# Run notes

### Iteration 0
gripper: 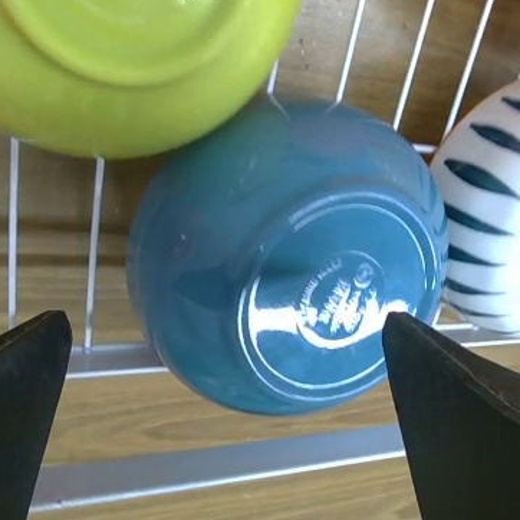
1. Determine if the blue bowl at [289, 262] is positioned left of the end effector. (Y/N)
N

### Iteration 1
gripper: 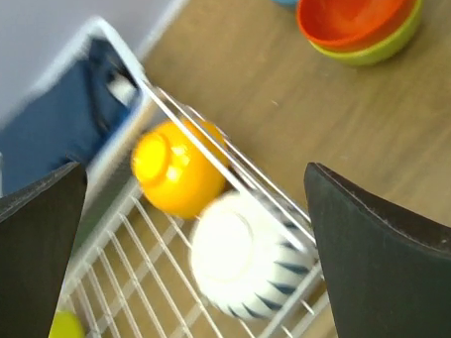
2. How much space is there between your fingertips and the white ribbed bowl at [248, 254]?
around 0.173 meters

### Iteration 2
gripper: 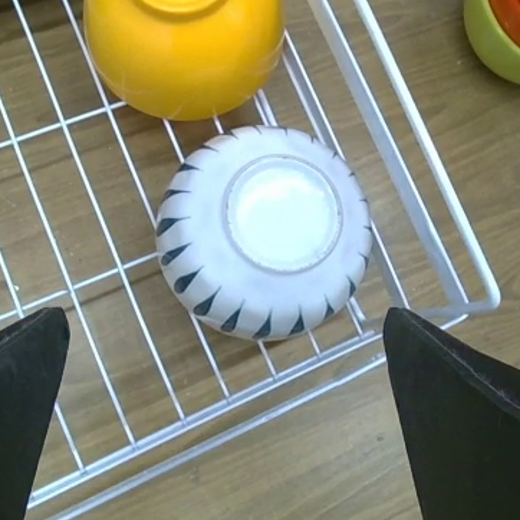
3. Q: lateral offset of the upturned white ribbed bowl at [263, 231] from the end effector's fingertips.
right 0.013 meters

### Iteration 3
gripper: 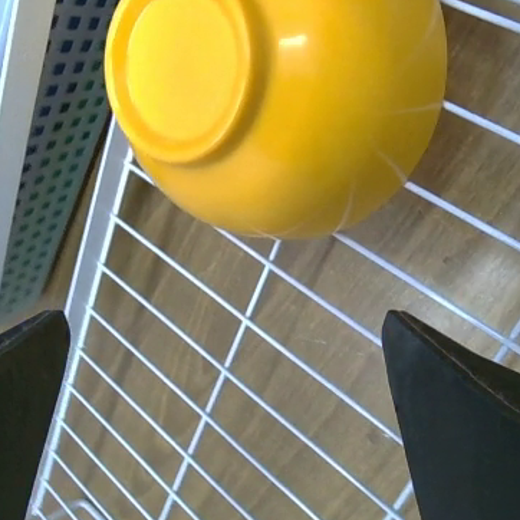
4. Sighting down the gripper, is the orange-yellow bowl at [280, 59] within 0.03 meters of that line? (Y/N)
N
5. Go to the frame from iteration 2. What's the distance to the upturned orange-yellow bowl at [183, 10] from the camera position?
around 0.255 meters
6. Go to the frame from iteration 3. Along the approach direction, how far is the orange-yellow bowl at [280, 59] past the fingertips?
around 0.044 meters
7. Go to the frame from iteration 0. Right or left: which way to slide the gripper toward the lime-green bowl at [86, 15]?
left
